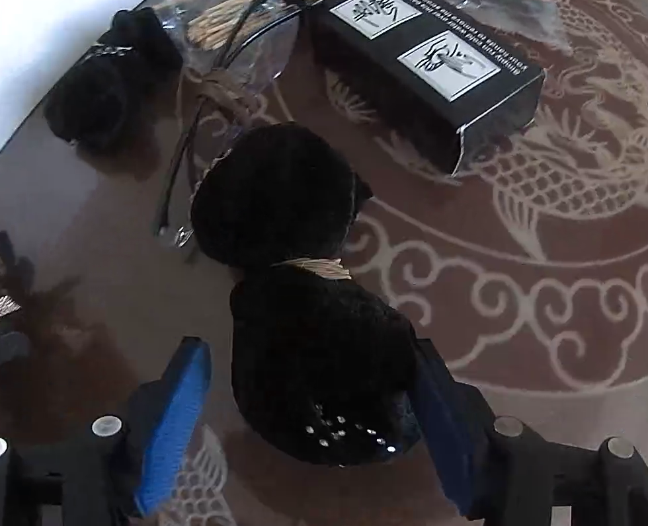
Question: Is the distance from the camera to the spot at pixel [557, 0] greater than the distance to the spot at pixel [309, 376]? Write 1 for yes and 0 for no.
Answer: 1

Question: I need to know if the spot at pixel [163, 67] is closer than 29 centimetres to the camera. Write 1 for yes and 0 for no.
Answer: 1

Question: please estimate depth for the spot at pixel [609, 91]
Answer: approx. 17.6 centimetres

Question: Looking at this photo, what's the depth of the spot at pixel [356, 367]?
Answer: approx. 10.7 centimetres

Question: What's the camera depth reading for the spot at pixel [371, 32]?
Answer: approx. 15.6 centimetres

